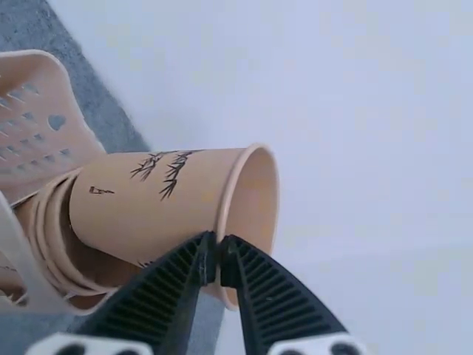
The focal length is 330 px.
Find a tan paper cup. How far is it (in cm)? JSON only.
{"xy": [138, 203], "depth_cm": 15.1}
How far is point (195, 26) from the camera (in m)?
0.400
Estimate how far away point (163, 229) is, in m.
0.144
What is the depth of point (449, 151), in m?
0.446
